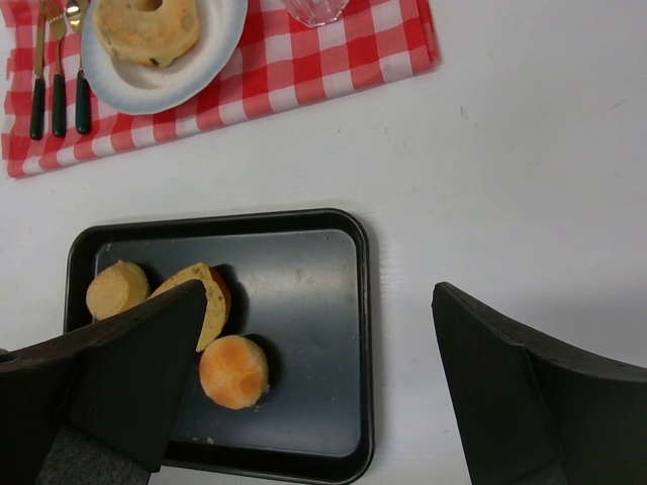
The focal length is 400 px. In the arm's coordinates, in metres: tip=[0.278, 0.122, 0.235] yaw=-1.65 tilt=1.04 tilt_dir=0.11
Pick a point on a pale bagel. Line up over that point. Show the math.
Pale bagel: at (149, 32)
Going straight down, the gripper lands at: (404, 293)
Gap right in the image: about -0.247 m
Gap up in the image: about 0.267 m
Image right, in the arm's axes = (cos(yaw), sin(yaw)) = (cos(-1.65), sin(-1.65)) = (-0.079, -0.997)
Image up, in the arm's axes = (-sin(yaw), cos(yaw)) = (0.997, -0.079)
Move = gap right * image right + gap up * image up = -0.247 * (-0.079, -0.997) + 0.267 * (0.997, -0.079) = (0.286, 0.225) m
Goal = tip + move = (0.278, 0.122) + (0.286, 0.225) = (0.564, 0.347) m
Distance to move = sqrt(0.286^2 + 0.225^2) = 0.364 m
Lined up already (within 0.02 m)? 0.364 >= 0.02, so no
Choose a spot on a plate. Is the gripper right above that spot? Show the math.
Plate: at (133, 88)
Going straight down, the gripper lands at: (404, 293)
Gap right in the image: about -0.279 m
Gap up in the image: about 0.220 m
Image right, in the arm's axes = (cos(yaw), sin(yaw)) = (cos(-1.65), sin(-1.65)) = (-0.079, -0.997)
Image up, in the arm's axes = (-sin(yaw), cos(yaw)) = (0.997, -0.079)
Move = gap right * image right + gap up * image up = -0.279 * (-0.079, -0.997) + 0.220 * (0.997, -0.079) = (0.241, 0.261) m
Goal = tip + move = (0.278, 0.122) + (0.241, 0.261) = (0.519, 0.383) m
Distance to move = sqrt(0.241^2 + 0.261^2) = 0.355 m
Lined up (within 0.02 m)? 0.355 >= 0.02, so no
